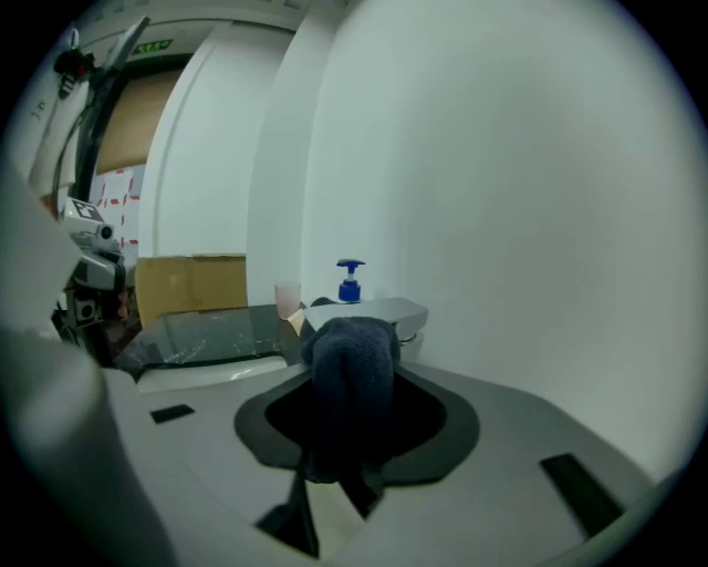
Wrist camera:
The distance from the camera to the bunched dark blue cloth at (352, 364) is 0.073 m.
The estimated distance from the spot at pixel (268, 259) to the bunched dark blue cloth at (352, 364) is 0.600 m.
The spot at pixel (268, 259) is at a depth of 0.569 m.
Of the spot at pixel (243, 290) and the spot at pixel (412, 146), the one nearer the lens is the spot at pixel (412, 146).
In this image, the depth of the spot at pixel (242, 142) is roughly 0.652 m.
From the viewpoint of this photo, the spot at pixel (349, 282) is 0.224 m away.
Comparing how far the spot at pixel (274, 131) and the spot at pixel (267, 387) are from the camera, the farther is the spot at pixel (274, 131).
